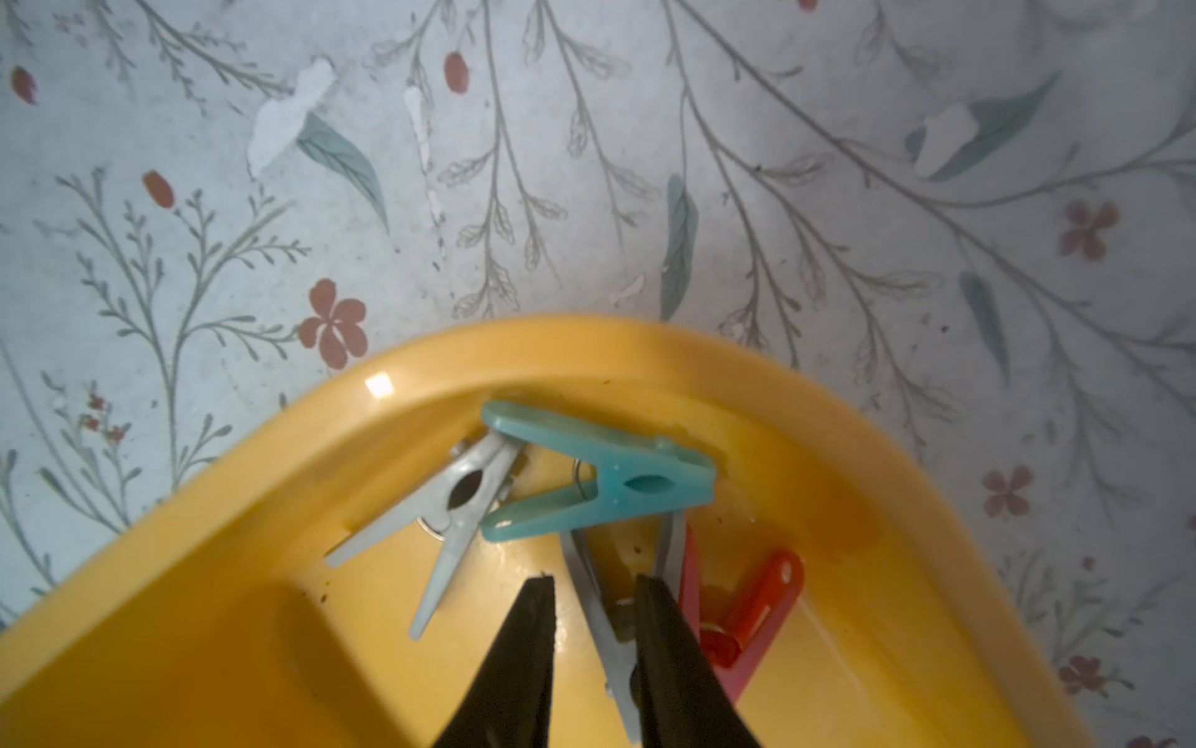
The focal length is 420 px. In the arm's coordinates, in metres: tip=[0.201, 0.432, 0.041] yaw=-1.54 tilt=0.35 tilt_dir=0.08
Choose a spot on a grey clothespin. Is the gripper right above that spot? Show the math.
Grey clothespin: pixel (611, 648)
Where the gripper would land: (596, 589)
Error right in the image ≈ 0.004 m
Error up in the image ≈ -0.013 m
Image right, in the arm's axes = (cos(yaw), sin(yaw)) = (cos(-1.54), sin(-1.54)) = (0.031, -1.000)
Image up, in the arm's axes = (-sin(yaw), cos(yaw)) = (1.000, 0.031)
Move = error right × image right + error up × image up = 0.004 × (0.031, -1.000) + (-0.013) × (1.000, 0.031) = (-0.013, -0.004) m
Goal = tip + move = (0.201, 0.432) + (-0.013, -0.004) = (0.188, 0.428) m
Distance to move = √((-0.013)² + (-0.004)²) = 0.014 m
Lined up (within 0.02 m)? 0.014 < 0.02, so yes
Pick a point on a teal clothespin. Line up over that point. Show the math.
Teal clothespin: pixel (609, 483)
Where the gripper would land: (596, 589)
Error right in the image ≈ 0.003 m
Error up in the image ≈ 0.025 m
Image right, in the arm's axes = (cos(yaw), sin(yaw)) = (cos(-1.54), sin(-1.54)) = (0.031, -1.000)
Image up, in the arm's axes = (-sin(yaw), cos(yaw)) = (1.000, 0.031)
Move = error right × image right + error up × image up = 0.003 × (0.031, -1.000) + 0.025 × (1.000, 0.031) = (0.025, -0.002) m
Goal = tip + move = (0.201, 0.432) + (0.025, -0.002) = (0.226, 0.430) m
Distance to move = √(0.025² + (-0.002)²) = 0.025 m
Already lined up (within 0.02 m)? 0.025 ≥ 0.02, so no
